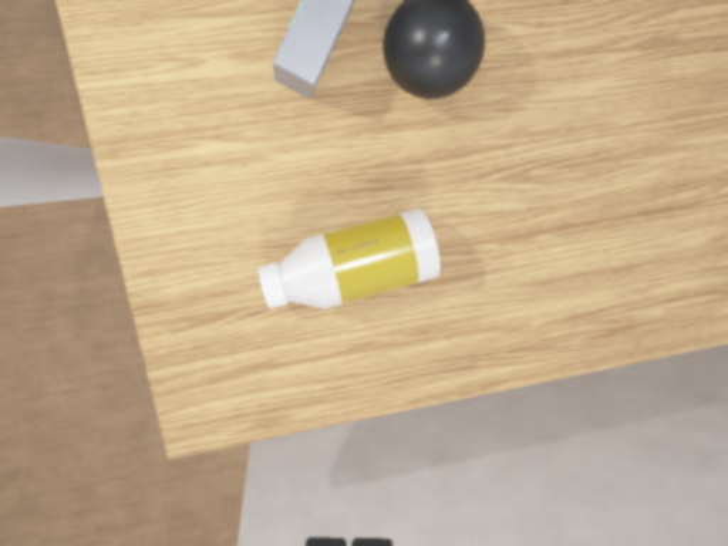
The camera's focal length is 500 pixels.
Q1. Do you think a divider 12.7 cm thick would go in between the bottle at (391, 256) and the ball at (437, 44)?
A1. No

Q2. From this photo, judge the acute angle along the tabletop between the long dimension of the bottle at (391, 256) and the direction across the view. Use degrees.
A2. About 14 deg

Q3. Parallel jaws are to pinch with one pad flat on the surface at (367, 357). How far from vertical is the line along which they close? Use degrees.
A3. About 0 deg

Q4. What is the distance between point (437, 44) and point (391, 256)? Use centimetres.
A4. About 13.2 cm

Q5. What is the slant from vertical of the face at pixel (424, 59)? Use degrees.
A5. About 54 deg

